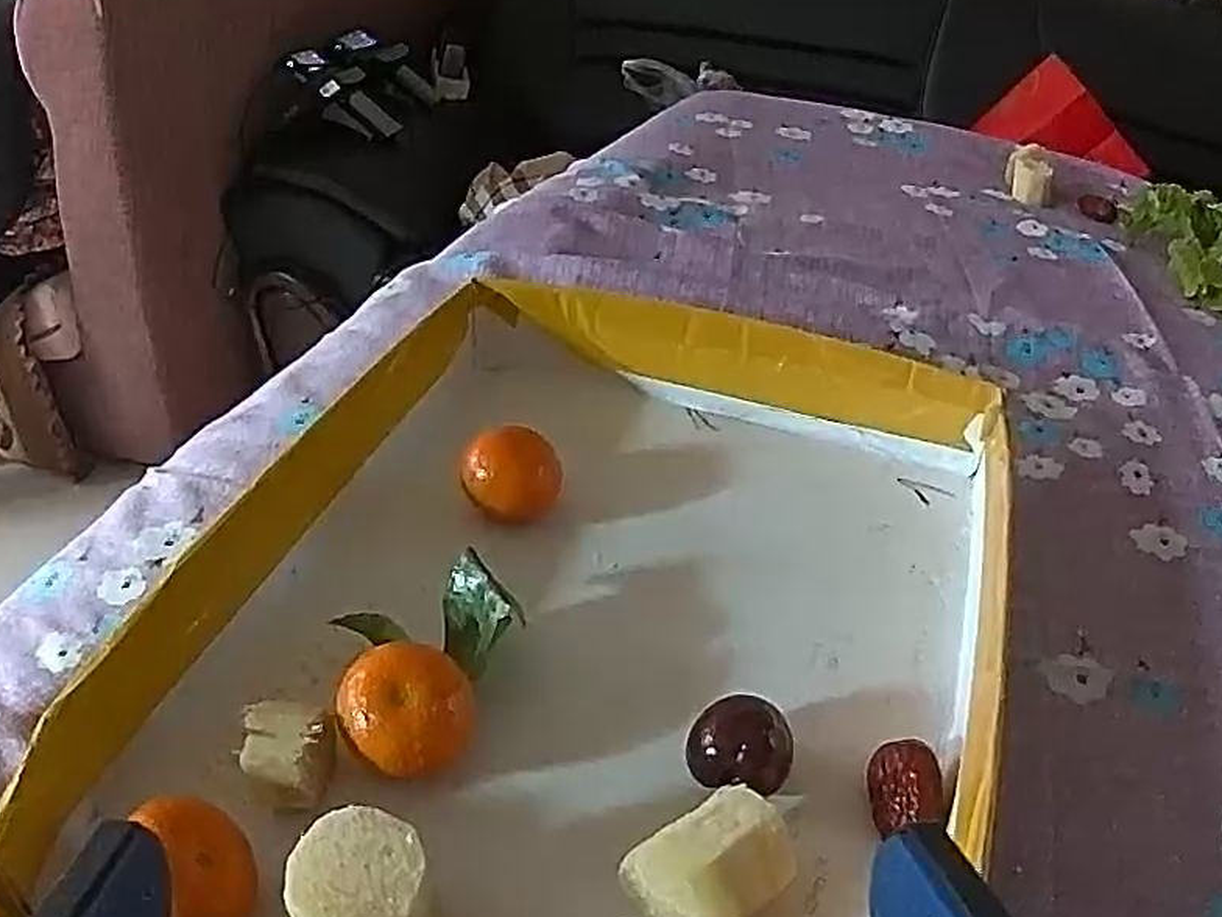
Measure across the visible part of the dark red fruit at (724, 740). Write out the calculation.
Actual span ≈ 2.8 cm
Edge pixels: (687, 735), (792, 750)
Span in pixels = √((792 - 687)² + (750 - 735)²) = 106 px
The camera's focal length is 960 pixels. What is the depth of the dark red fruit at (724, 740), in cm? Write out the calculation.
Depth = focal length · actual span / span in pixels = 960 · 2.8 / 106 = 25.4 cm
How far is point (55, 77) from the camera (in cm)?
110.5
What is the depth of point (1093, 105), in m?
0.928
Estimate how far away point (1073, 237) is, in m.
0.529
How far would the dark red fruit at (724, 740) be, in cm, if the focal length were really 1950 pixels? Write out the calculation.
Depth = focal length · actual span / span in pixels = 1950 · 2.8 / 106 = 51.5 cm
